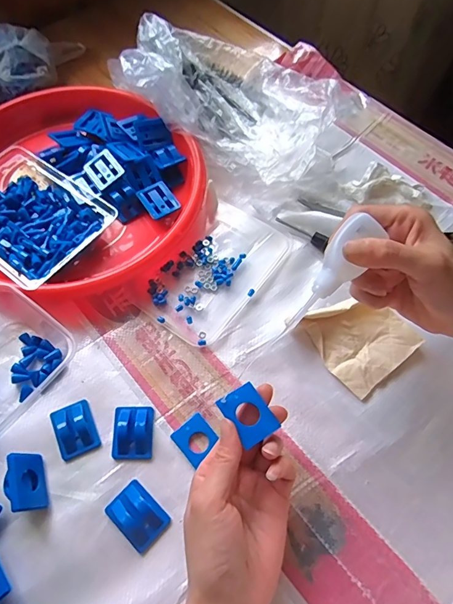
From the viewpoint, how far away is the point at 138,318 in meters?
0.406

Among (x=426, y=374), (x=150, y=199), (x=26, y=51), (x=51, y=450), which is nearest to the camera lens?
(x=51, y=450)

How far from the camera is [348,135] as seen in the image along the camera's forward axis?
0.539 m

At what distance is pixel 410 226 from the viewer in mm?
315

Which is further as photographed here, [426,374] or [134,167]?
[134,167]

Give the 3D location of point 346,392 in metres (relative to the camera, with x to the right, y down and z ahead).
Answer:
(0.108, 0.083, 0.381)

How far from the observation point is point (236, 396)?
12.14 inches

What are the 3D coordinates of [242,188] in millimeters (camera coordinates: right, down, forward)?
(17, -133, 489)

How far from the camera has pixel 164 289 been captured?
41.8 cm

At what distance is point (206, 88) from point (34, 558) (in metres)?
0.526

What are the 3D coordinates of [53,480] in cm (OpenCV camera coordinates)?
(-14.5, 15.0, 33.1)

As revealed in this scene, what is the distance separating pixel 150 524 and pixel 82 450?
3.28 inches

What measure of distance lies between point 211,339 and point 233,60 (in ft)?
1.316

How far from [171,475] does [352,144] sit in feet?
1.463

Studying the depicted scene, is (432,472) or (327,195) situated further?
(327,195)

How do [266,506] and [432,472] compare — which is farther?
[432,472]

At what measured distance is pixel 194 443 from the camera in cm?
35.1

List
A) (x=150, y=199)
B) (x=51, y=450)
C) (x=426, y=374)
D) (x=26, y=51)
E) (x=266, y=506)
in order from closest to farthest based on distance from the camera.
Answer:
(x=266, y=506) < (x=51, y=450) < (x=426, y=374) < (x=150, y=199) < (x=26, y=51)

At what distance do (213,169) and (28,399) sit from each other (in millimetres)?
325

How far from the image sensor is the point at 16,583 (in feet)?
0.958

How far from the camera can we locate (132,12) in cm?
63.7

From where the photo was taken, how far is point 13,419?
35.3 cm

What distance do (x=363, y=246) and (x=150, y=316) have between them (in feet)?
0.699
